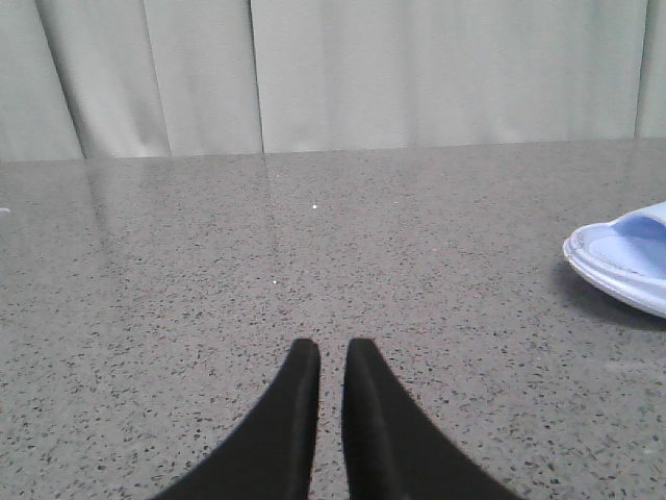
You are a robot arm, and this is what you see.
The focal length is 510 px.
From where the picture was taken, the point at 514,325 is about 275 mm away.
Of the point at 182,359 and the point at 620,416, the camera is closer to the point at 620,416.
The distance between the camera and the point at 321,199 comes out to 474 mm.
